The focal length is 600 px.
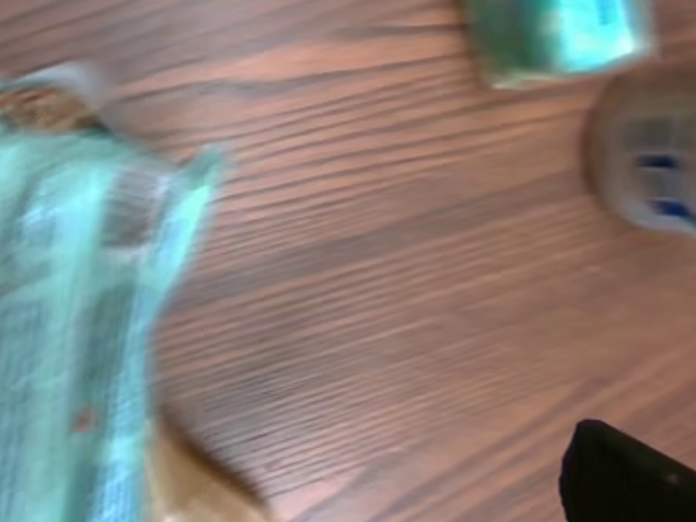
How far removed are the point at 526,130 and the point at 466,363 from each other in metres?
0.094

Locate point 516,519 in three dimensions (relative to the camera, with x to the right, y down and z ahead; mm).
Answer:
(70, 108, 269)

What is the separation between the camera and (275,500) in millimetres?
233

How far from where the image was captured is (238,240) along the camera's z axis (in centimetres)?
21.3

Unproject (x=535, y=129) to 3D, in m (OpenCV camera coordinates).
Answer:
(0.072, -0.051, 0.243)

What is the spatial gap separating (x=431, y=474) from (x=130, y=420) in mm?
136

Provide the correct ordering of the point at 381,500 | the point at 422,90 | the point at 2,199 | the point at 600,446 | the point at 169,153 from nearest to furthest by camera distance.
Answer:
1. the point at 600,446
2. the point at 2,199
3. the point at 169,153
4. the point at 422,90
5. the point at 381,500

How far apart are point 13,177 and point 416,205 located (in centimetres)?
14.2

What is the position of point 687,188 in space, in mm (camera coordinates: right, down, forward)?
(116, -25, 224)

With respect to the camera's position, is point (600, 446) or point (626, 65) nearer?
point (600, 446)

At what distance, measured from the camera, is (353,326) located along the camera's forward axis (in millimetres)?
232

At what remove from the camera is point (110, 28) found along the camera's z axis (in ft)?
0.615

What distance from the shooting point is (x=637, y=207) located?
250mm

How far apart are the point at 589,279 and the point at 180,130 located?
0.572 feet

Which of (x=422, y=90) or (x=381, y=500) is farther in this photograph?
(x=381, y=500)

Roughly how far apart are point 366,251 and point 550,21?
98 millimetres

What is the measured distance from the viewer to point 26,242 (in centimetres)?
14.4

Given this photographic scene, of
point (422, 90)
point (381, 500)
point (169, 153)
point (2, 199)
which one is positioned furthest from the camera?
point (381, 500)

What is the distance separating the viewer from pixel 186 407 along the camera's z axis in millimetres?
216

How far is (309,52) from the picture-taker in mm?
210

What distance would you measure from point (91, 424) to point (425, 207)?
0.140m

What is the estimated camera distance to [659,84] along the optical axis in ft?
0.787

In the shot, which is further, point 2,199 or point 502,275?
point 502,275
